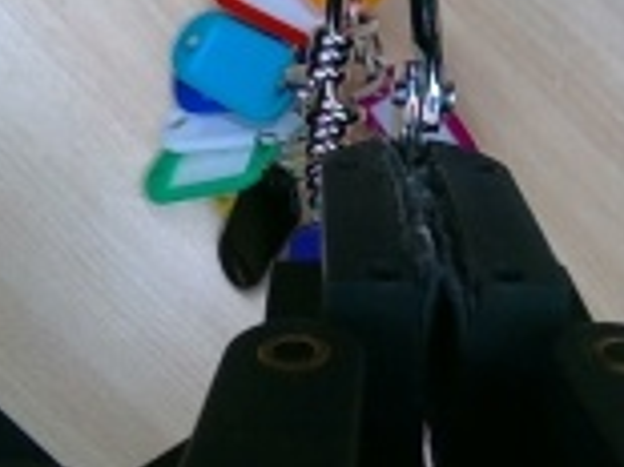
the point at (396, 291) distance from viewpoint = 8.2 cm
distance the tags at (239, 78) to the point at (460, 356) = 17.0 cm
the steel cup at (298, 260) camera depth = can't see any steel cup
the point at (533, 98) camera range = 24.9 cm
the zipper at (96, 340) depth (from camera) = not in the image
